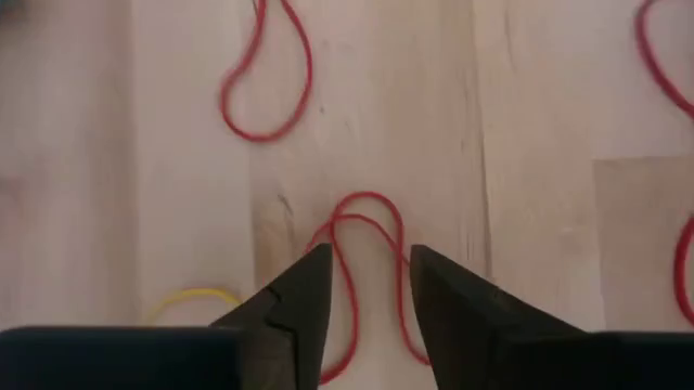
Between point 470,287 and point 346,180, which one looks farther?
point 346,180

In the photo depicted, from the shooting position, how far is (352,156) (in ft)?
0.442

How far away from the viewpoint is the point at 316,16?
13.5 centimetres

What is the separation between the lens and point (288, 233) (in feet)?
0.434

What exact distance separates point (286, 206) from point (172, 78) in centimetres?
6.4

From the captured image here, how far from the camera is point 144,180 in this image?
0.129 meters

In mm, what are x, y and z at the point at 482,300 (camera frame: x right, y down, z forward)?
(27, 21, 69)

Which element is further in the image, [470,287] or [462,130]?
[462,130]

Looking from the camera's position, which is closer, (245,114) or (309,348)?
(309,348)

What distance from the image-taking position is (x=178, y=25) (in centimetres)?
13.1

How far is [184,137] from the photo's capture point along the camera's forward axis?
13.0 cm

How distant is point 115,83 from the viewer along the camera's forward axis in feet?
0.423

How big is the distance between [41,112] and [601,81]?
0.712ft

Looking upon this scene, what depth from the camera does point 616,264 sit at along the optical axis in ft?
0.464

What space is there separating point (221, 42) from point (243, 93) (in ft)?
0.069

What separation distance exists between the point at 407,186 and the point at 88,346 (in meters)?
0.114

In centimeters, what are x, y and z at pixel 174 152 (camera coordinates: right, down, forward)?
(-6.3, -1.6, 13.0)

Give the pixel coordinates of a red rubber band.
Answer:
(363, 228)
